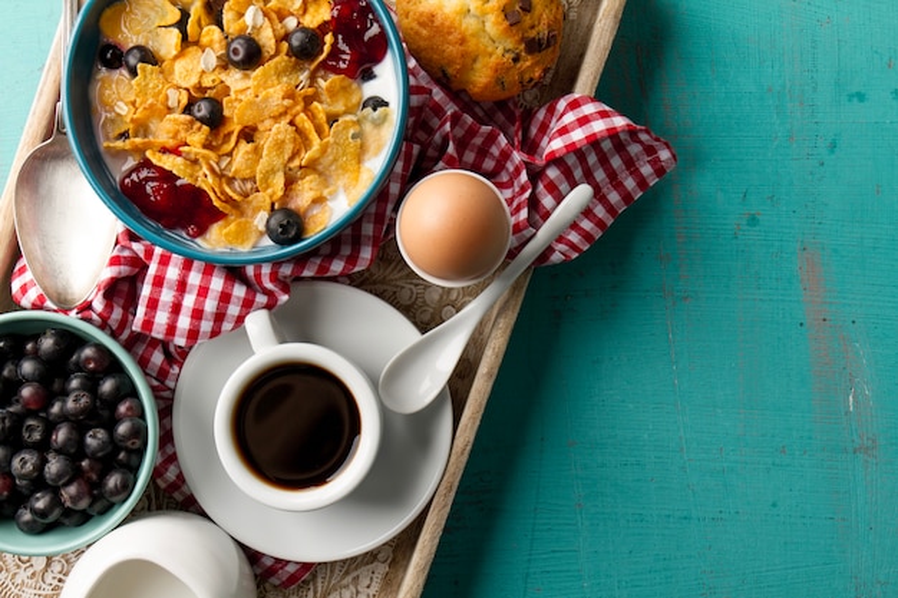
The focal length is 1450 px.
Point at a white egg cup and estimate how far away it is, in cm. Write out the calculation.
Position in the image: (452, 280)
Endpoints: (438, 286), (471, 172)
Size in the image = √((471 - 438)² + (286 - 172)²) = 119 px
Physical size ≈ 5.0 cm
Depth = focal length · physical size / size in the image = 1450 · 5.0 / 119 = 60.9 cm
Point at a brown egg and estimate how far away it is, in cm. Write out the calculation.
Position in the image: (454, 228)
Endpoints: (454, 171), (454, 284)
Size in the image = 284 - 171 = 113 px
Physical size ≈ 4.7 cm
Depth = focal length · physical size / size in the image = 1450 · 4.7 / 113 = 60.3 cm
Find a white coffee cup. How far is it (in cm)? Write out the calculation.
Position in the image: (296, 422)
Endpoints: (256, 311), (326, 505)
Size in the image = √((326 - 256)² + (505 - 311)²) = 206 px
Physical size ≈ 9.0 cm
Depth = focal length · physical size / size in the image = 1450 · 9.0 / 206 = 63.3 cm
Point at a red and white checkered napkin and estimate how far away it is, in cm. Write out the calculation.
Position in the image: (432, 142)
Endpoints: (122, 343), (633, 125)
Size in the image = √((633 - 122)² + (343 - 125)²) = 556 px
Physical size ≈ 24.9 cm
Depth = focal length · physical size / size in the image = 1450 · 24.9 / 556 = 64.9 cm
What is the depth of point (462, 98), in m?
0.663
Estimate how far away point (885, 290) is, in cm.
71.6
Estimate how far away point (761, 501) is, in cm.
71.3
